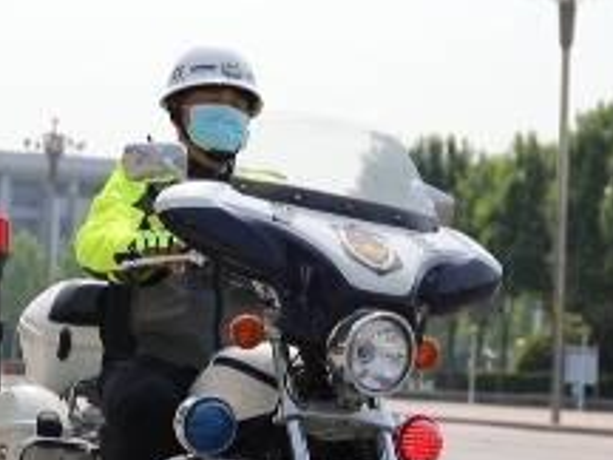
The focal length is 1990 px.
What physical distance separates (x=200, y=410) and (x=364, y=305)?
1.76ft

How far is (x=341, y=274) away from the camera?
5084 millimetres

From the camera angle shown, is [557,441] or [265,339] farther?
[557,441]

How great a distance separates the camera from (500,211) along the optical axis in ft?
231

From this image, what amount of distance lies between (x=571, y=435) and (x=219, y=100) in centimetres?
3370

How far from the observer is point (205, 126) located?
19.8 ft

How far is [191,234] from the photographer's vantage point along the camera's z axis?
521cm

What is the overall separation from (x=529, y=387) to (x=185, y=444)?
6508 centimetres

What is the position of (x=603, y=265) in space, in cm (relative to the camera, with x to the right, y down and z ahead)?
(945, 114, 6441)

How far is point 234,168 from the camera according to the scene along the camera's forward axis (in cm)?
596

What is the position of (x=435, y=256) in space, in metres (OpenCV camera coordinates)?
(0.34, 0.07, 5.33)

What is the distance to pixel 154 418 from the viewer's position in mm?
5732

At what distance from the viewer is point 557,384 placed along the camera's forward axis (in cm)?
4666

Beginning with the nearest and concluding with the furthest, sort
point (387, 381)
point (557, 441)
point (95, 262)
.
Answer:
point (387, 381), point (95, 262), point (557, 441)

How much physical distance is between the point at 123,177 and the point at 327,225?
98cm

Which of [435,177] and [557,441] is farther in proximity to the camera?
[435,177]

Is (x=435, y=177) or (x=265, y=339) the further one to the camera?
(x=435, y=177)

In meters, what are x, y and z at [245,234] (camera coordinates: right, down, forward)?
(-0.16, 0.01, 5.16)

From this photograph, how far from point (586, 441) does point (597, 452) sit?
5764 millimetres

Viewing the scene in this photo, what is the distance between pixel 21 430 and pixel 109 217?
2.83 feet

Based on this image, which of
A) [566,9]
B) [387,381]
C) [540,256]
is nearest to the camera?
[387,381]

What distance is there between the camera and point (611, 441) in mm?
36842

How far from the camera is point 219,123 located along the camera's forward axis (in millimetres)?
6042
